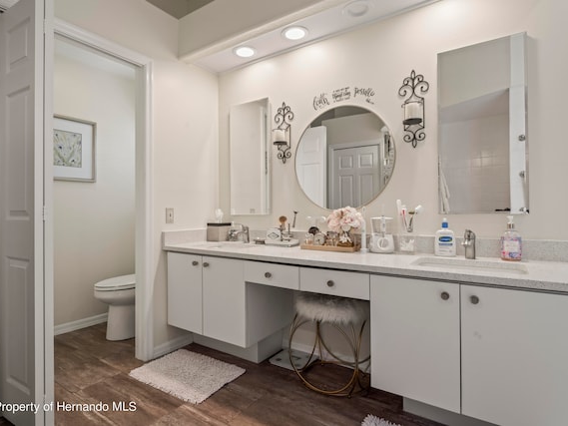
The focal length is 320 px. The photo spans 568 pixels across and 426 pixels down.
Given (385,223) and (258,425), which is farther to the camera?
(385,223)

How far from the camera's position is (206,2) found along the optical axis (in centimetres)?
284

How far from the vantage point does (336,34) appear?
2.34 meters

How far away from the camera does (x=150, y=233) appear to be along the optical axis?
2.40 metres

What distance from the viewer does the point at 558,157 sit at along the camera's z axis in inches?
66.4

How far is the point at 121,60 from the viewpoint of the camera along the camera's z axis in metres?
2.28

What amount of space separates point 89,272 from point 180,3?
8.79 feet

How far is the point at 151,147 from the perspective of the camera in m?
2.40

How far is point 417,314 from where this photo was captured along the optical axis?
1.52 m

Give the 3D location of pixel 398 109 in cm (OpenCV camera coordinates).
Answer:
(74, -67, 211)

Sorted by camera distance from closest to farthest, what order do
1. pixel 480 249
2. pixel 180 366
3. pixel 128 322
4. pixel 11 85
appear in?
pixel 11 85 → pixel 480 249 → pixel 180 366 → pixel 128 322

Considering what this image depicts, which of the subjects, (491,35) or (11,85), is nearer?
(11,85)

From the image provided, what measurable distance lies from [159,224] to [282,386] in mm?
1451

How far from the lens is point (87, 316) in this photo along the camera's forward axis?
3.09 metres

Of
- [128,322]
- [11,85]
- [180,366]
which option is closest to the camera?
[11,85]

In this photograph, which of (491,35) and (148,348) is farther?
(148,348)

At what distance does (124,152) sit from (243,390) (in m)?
2.75

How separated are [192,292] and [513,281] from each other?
192 cm

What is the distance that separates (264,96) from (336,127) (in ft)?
2.48

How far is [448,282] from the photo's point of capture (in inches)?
57.2

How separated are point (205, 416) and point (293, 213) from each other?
145 centimetres

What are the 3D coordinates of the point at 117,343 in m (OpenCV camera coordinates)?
(-1.41, 1.10, 2.68)

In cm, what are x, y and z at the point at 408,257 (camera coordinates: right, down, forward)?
(71, 26, 187)
